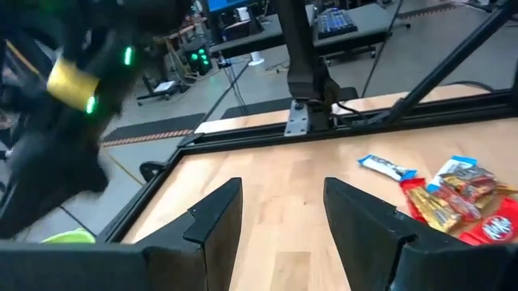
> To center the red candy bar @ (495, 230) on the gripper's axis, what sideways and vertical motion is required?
right by 267 millimetres; down by 142 millimetres
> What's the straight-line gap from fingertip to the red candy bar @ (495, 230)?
~342 millimetres
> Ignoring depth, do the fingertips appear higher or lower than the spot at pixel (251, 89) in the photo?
lower
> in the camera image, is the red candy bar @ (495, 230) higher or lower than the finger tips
lower
